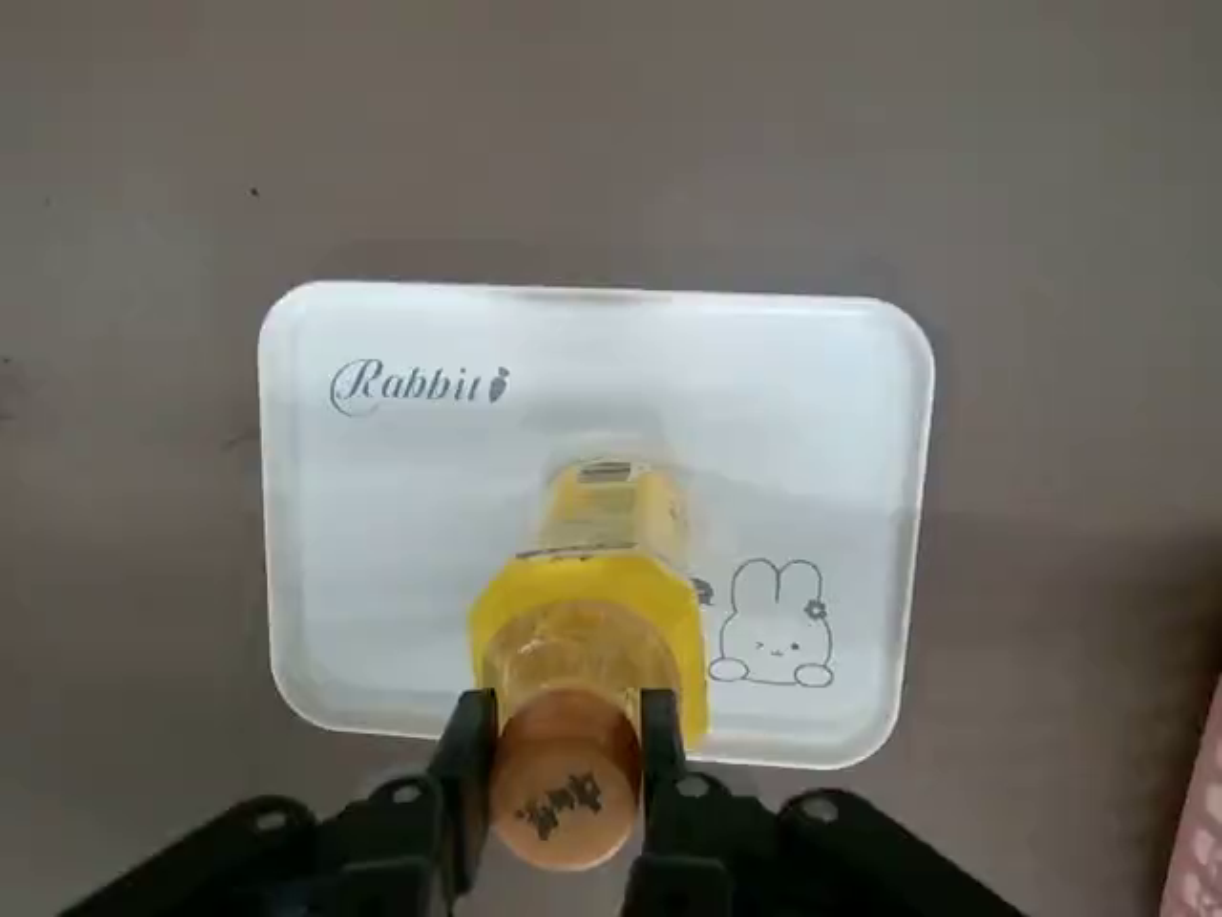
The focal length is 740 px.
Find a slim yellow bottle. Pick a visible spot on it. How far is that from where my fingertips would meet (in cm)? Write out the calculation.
Where the fingertips would meet: at (572, 721), depth: about 15.6 cm
Slim yellow bottle: at (587, 619), depth: about 16.9 cm
Forward = object depth - fingertip depth = 16.9 - 15.6 = 1.3 cm
Right of the fingertips: about 0.3 cm
Down from the fingertips: about -1.8 cm
Distance = sqrt(forward^2 + right^2 + down^2) = sqrt(1.3^2 + 0.3^2 + (-1.8)^2) = 2.2 cm
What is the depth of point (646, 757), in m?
0.120
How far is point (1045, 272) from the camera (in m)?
0.317
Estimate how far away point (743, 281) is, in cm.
32.9
